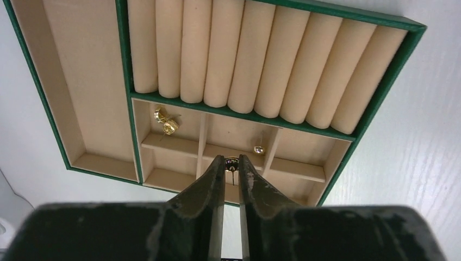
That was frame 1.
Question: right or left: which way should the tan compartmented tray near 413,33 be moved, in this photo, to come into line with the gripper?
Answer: left

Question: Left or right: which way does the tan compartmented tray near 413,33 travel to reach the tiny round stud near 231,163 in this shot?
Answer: left

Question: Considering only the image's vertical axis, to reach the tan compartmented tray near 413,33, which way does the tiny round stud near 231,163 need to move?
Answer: up

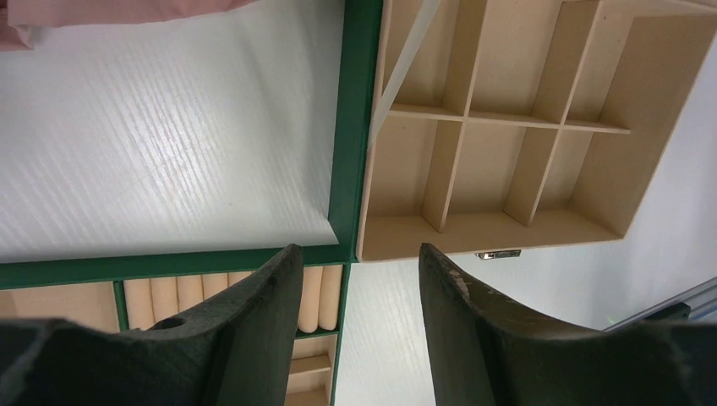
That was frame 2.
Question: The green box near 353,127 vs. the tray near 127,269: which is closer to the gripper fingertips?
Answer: the green box

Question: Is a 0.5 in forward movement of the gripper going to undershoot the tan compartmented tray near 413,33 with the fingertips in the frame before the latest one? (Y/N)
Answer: Y

